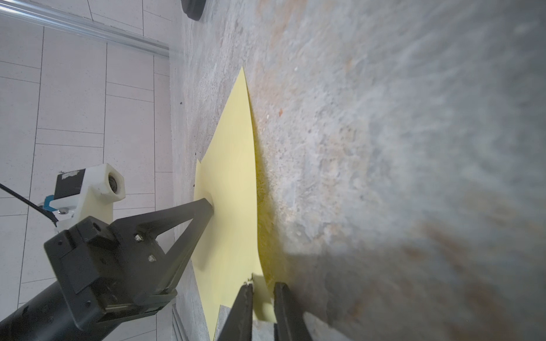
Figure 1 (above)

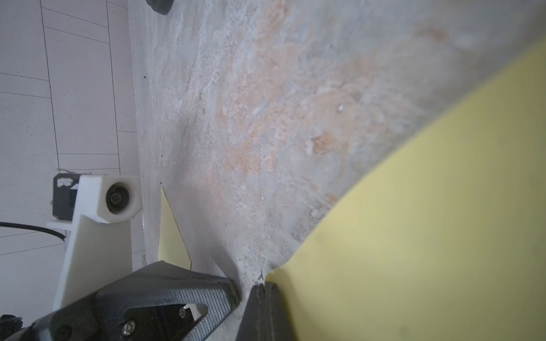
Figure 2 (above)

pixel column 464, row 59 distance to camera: 4.5 centimeters
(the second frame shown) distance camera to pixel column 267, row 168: 9.7 centimeters
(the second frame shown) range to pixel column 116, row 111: 54.7 centimeters
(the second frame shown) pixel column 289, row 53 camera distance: 8.4 centimeters
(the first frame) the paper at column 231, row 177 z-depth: 15.4 centimeters
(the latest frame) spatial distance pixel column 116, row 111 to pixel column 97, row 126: 6.2 centimeters
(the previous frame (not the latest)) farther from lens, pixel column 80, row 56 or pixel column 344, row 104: pixel column 80, row 56
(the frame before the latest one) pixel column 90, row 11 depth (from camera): 59.1 centimeters
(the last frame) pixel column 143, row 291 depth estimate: 11.4 centimeters
